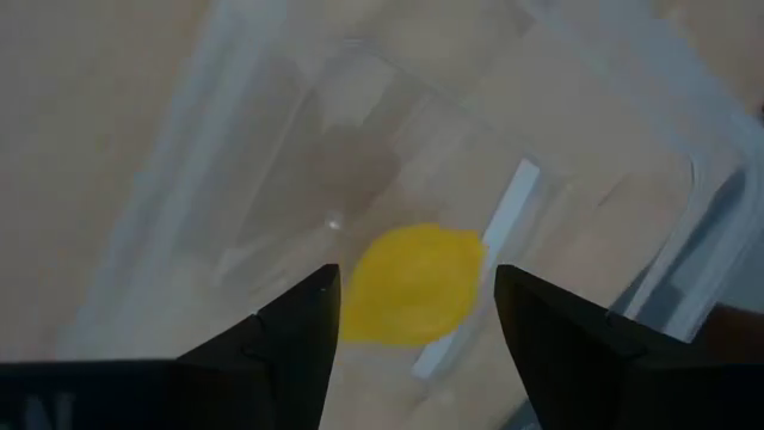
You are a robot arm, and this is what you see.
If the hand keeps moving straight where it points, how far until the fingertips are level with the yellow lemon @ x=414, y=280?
3.4 cm
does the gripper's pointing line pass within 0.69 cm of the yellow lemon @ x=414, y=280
Nope
